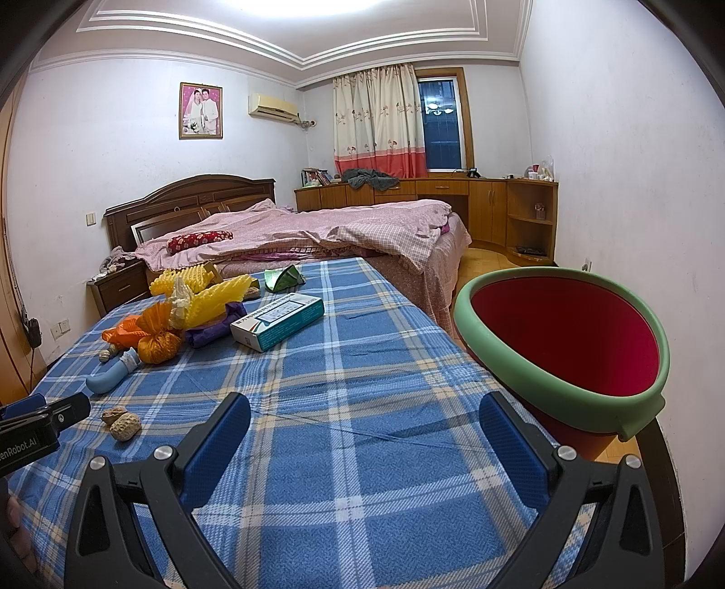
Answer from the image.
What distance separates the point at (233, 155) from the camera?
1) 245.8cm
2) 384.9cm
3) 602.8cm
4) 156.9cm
1)
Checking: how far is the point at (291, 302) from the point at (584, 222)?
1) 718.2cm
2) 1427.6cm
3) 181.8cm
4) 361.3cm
3)
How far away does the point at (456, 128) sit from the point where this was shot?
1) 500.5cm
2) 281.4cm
2)
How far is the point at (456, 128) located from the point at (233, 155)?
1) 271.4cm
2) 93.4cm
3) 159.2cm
1)
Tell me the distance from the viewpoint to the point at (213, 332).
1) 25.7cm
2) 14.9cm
1)
